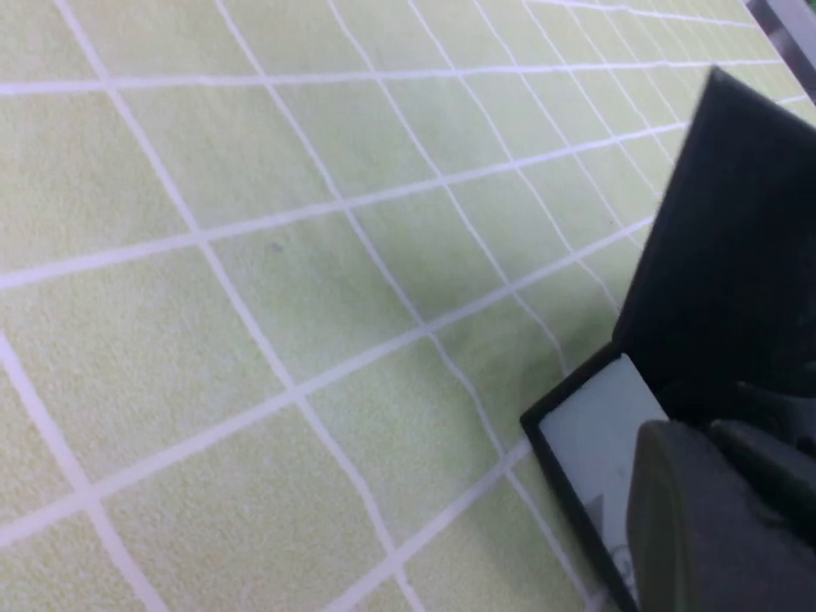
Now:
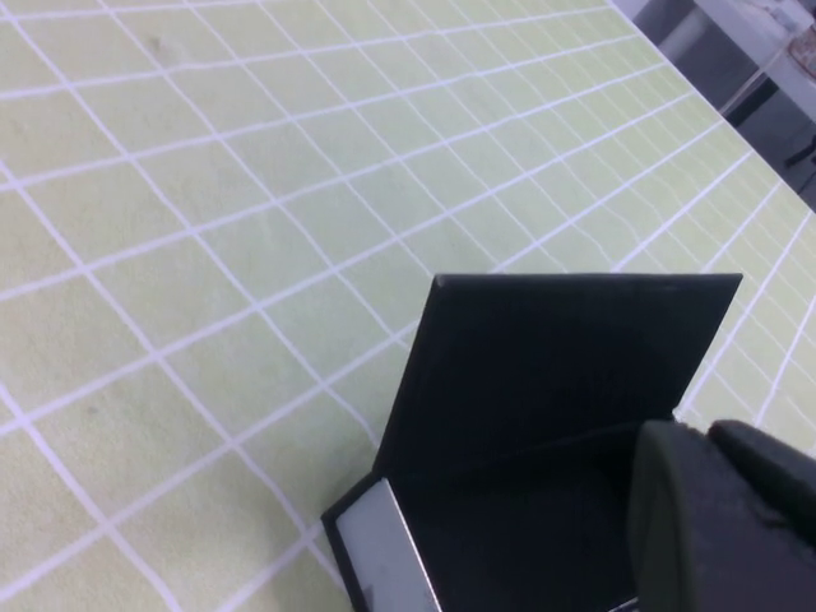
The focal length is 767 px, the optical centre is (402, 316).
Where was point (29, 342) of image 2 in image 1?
[204, 145]
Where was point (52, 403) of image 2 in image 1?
[232, 226]
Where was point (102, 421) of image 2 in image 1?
[286, 265]
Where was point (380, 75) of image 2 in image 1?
out of view
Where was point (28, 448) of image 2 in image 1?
[207, 272]
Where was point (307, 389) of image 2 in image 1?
[496, 289]
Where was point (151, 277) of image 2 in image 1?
[332, 113]
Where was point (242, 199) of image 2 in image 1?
[419, 60]
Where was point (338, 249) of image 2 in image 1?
[511, 146]
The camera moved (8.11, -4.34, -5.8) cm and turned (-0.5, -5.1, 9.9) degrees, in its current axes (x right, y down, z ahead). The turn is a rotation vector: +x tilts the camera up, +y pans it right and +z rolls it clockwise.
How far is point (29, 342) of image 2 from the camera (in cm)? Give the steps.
Match in image 1: (204, 145)
Lens distortion: small
Without the rotation = (204, 145) rotated by (0.5, 5.1, -9.9) degrees = (248, 172)
Disparity in x = 248 - 29 = 219 px
Pixels from centre = 248 - 402 = -154 px
Depth = (focal length × move right - pixels from centre × move ahead) / disparity = (767 × 8.11 - (-154) × (-5.8)) / 219 = (6220.37 - 893.2) / 219 = 5327.17 / 219 = 24.3 cm
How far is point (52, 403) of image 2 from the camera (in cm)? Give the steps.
Match in image 1: (232, 226)
Lens distortion: small
Without the rotation = (232, 226) rotated by (0.5, 5.1, -9.9) degrees = (289, 245)
Disparity in x = 289 - 52 = 237 px
Pixels from centre = 289 - 402 = -113 px
Depth = (focal length × move right - pixels from centre × move ahead) / disparity = (767 × 8.11 - (-113) × (-5.8)) / 237 = (6220.37 - 655.4) / 237 = 5564.97 / 237 = 23.5 cm
